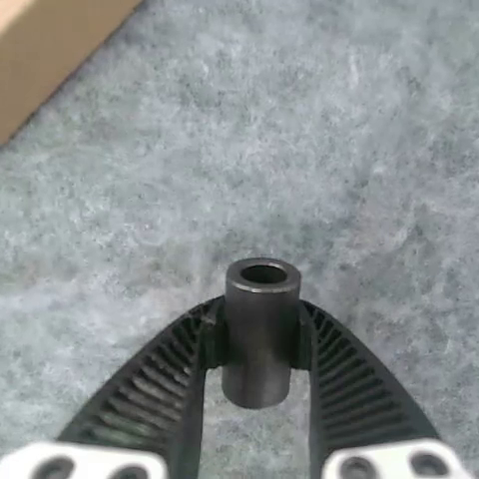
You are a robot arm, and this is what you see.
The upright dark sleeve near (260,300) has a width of 1.8 cm.
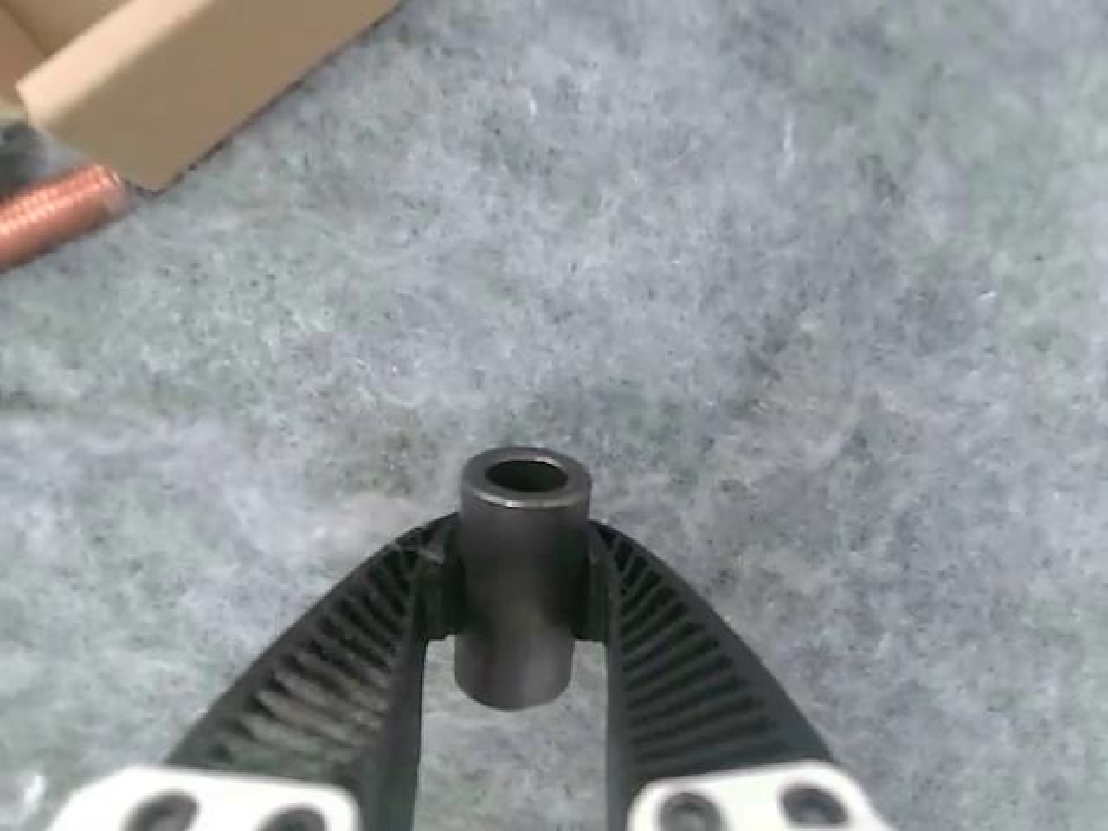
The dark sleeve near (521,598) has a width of 1.7 cm.
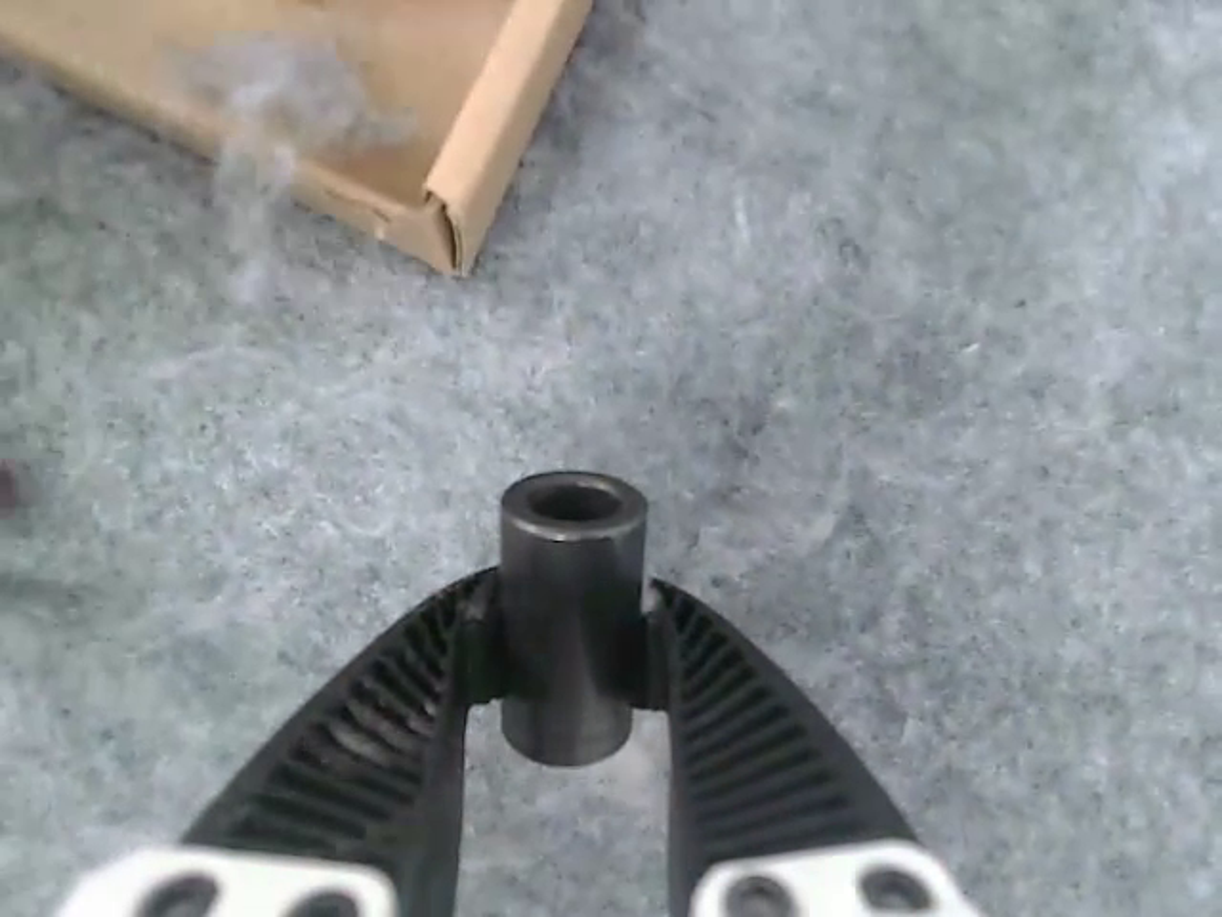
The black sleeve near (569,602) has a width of 2.0 cm.
